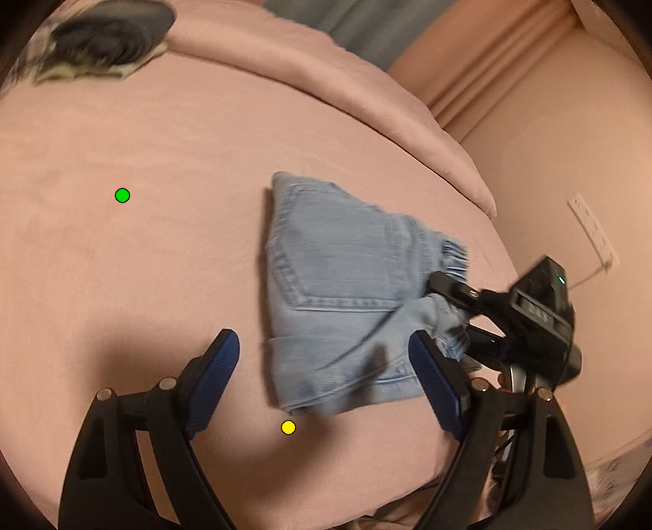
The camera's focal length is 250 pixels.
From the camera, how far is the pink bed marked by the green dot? Roughly 12.9 centimeters.
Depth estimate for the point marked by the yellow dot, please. It's 12.4 centimeters away.
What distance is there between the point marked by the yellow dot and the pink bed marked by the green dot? Estimated: 19.0 centimeters.
